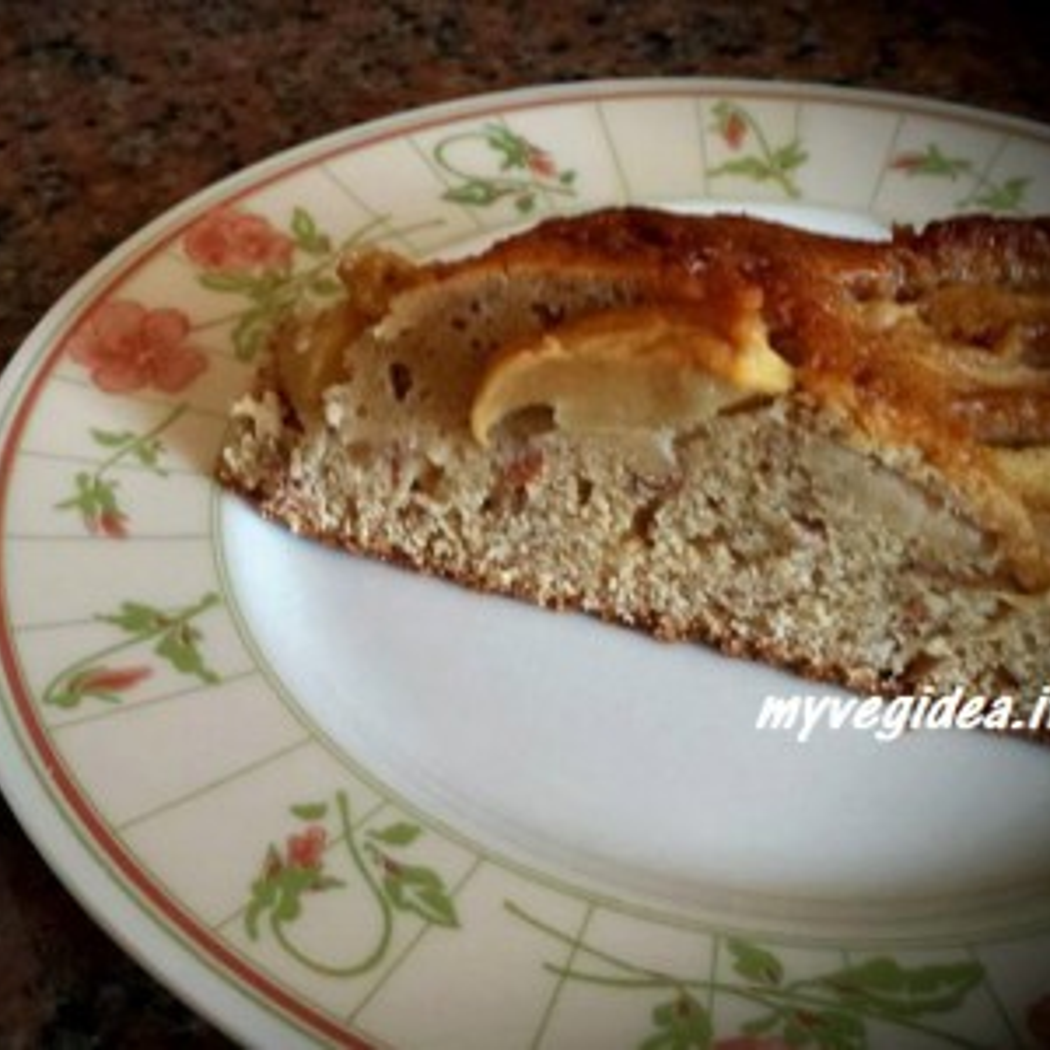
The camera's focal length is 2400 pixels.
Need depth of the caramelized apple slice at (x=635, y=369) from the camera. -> about 12.1 inches
